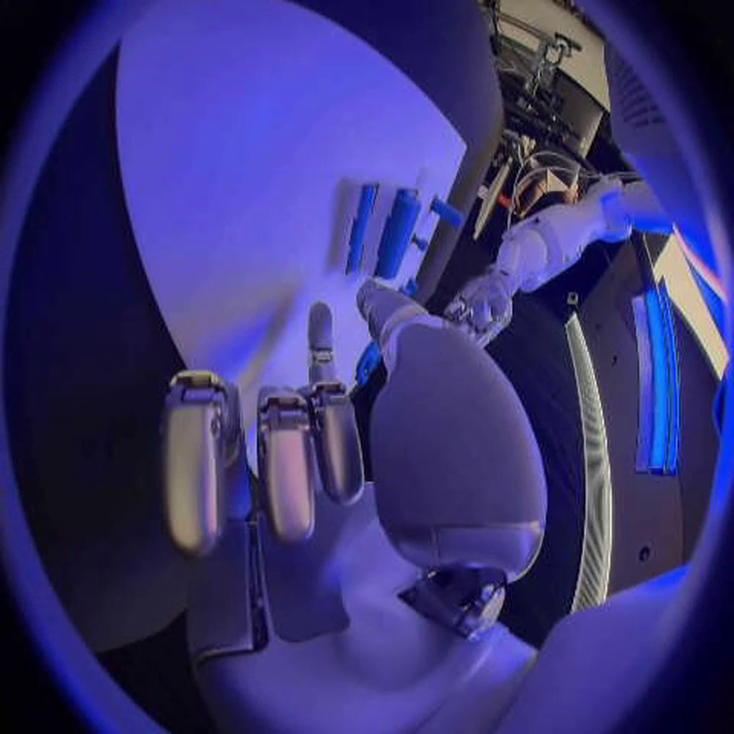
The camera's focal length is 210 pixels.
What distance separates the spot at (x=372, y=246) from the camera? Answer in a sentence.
The depth at the spot at (x=372, y=246) is 16.1 cm.
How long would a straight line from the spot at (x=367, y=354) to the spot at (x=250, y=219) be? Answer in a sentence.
The vector from the spot at (x=367, y=354) to the spot at (x=250, y=219) has a length of 28.5 cm.
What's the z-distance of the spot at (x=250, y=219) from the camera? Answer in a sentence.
The distance between the lens and the spot at (x=250, y=219) is 7.5 cm.
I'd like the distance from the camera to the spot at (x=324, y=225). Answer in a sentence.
The camera sees the spot at (x=324, y=225) at a depth of 11.7 cm.
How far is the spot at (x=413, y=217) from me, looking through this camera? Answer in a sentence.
The depth of the spot at (x=413, y=217) is 14.1 cm.
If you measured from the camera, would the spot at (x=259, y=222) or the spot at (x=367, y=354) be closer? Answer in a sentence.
Between the spot at (x=259, y=222) and the spot at (x=367, y=354), the one that comes first in depth is the spot at (x=259, y=222).
